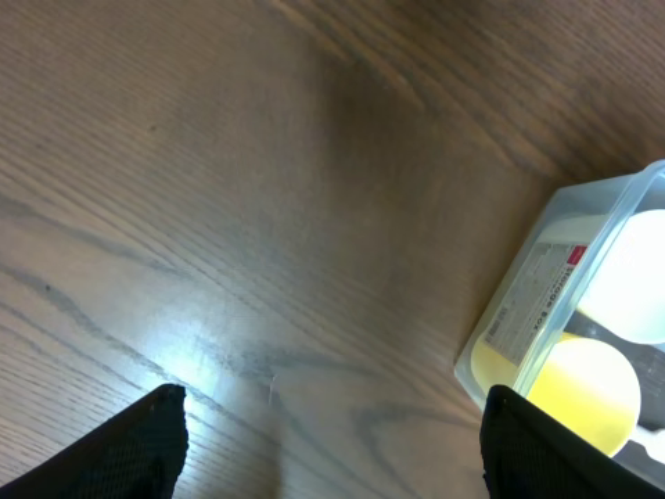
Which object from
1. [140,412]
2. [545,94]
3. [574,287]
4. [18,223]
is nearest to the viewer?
[140,412]

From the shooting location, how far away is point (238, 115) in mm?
300

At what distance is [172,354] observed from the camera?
31.0cm

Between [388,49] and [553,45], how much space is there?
0.120 m

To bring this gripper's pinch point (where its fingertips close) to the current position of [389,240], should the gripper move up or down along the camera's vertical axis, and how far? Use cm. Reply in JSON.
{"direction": "up", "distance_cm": 4.0}

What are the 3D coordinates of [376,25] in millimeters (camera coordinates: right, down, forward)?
(29, -152, 304)

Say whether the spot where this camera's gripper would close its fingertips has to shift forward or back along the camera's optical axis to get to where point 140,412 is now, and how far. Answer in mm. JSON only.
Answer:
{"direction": "back", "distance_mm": 18}

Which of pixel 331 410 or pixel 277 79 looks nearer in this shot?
pixel 277 79

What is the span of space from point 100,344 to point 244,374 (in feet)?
0.328

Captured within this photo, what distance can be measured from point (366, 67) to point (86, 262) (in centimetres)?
23.0

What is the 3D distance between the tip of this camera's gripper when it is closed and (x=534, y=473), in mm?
41

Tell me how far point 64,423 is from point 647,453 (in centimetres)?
44.1

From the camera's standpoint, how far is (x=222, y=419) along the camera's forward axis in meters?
0.318

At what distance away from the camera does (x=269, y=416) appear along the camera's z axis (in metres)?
0.321

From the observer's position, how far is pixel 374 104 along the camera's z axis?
309 millimetres

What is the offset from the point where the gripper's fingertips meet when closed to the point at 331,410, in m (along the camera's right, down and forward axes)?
(0.001, 0.083, 0.231)

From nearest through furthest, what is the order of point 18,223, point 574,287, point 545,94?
1. point 574,287
2. point 18,223
3. point 545,94

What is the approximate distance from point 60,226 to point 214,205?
3.99 inches

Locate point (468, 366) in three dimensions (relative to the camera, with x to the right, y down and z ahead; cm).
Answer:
(9.6, 8.2, 31.7)

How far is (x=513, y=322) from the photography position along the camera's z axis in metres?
0.284

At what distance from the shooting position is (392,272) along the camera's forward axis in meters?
0.322

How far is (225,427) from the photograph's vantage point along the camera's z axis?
0.318 meters

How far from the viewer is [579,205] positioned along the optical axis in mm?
292

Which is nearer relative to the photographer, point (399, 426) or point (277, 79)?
point (277, 79)

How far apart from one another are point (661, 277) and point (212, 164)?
27.8 centimetres

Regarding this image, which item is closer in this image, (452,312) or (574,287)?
(574,287)

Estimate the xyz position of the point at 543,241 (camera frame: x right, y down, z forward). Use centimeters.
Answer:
(14.2, -0.5, 30.3)
